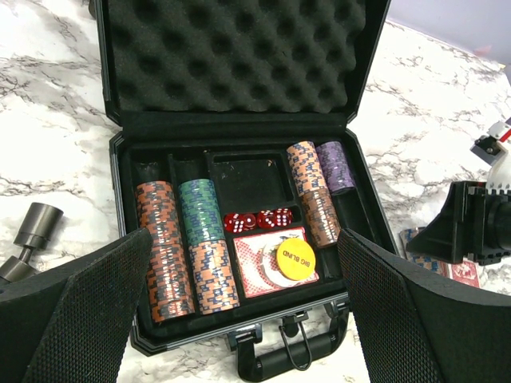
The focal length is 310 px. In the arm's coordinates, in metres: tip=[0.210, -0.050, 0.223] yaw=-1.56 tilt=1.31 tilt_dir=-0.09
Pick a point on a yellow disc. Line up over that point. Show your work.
Yellow disc: at (295, 253)
Going straight down, the gripper lands at: (184, 282)
Error right in the image ≈ 0.120 m
Error up in the image ≈ 0.040 m
Image right, in the arm's axes = (cos(yaw), sin(yaw)) = (cos(-1.56), sin(-1.56)) = (0.011, -1.000)
Image up, in the arm's axes = (-sin(yaw), cos(yaw)) = (1.000, 0.011)
Move = error right · image right + error up · image up = 0.120 · (0.011, -1.000) + 0.040 · (1.000, 0.011) = (0.041, -0.120) m
Target = tip + move = (0.210, -0.050) + (0.041, -0.120) = (0.251, -0.170) m
Length of the move = √(0.041² + (-0.120)²) = 0.127 m
Lined up before moving (within 0.02 m)? 0.127 ≥ 0.02, so no
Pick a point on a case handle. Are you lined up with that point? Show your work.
Case handle: at (254, 369)
Going straight down, the gripper lands at: (184, 282)
Error right in the image ≈ 0.080 m
Error up in the image ≈ -0.077 m
Image right, in the arm's axes = (cos(yaw), sin(yaw)) = (cos(-1.56), sin(-1.56)) = (0.011, -1.000)
Image up, in the arm's axes = (-sin(yaw), cos(yaw)) = (1.000, 0.011)
Move = error right · image right + error up · image up = 0.080 · (0.011, -1.000) + (-0.077) · (1.000, 0.011) = (-0.076, -0.081) m
Target = tip + move = (0.210, -0.050) + (-0.076, -0.081) = (0.134, -0.131) m
Length of the move = √((-0.076)² + (-0.081)²) = 0.111 m
Lined up (within 0.02 m)? 0.111 ≥ 0.02, so no
